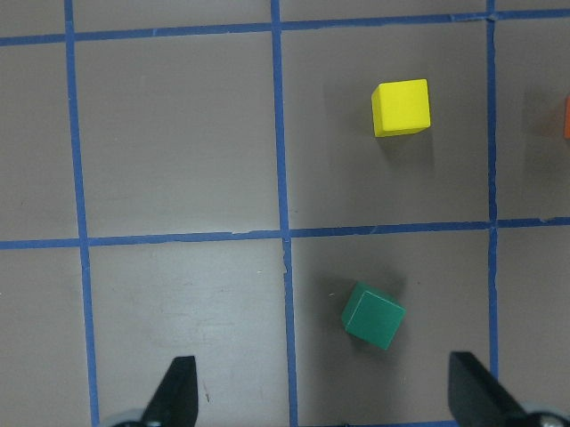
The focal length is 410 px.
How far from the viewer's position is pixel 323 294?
0.489 meters

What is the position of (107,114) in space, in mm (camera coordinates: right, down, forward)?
(-210, -118, 482)

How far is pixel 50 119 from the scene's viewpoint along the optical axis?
48.3 cm

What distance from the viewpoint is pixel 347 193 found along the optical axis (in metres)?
0.483

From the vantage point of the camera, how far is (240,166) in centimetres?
48.3

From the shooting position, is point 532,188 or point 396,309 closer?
point 396,309

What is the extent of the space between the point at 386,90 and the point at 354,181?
108mm

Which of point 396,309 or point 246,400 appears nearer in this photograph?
point 396,309

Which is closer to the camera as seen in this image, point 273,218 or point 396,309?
point 396,309

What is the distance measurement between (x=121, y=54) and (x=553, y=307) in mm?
586

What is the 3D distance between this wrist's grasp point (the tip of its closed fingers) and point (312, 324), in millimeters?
339

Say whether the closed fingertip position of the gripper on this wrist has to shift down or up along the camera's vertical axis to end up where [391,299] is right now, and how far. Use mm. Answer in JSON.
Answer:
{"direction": "down", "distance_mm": 39}

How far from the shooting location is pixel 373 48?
1.555 ft

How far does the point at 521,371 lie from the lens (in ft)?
1.609

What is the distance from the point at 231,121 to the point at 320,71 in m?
0.118

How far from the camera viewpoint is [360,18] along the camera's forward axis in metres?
0.473

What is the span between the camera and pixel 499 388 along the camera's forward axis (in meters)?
0.118

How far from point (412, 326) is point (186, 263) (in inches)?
10.95

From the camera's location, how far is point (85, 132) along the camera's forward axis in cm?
48.4

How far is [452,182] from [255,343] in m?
0.300

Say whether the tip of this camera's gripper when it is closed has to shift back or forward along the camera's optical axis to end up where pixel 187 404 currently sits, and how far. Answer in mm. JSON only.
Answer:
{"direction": "back", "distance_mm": 28}

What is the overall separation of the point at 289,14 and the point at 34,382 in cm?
53.4

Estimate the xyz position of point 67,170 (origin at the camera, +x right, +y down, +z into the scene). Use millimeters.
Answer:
(-259, -53, 486)

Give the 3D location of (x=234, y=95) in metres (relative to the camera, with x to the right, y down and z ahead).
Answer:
(-0.061, -0.139, 0.479)

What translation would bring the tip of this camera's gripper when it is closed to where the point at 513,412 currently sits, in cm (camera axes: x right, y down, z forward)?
(4.8, -0.5, -5.1)
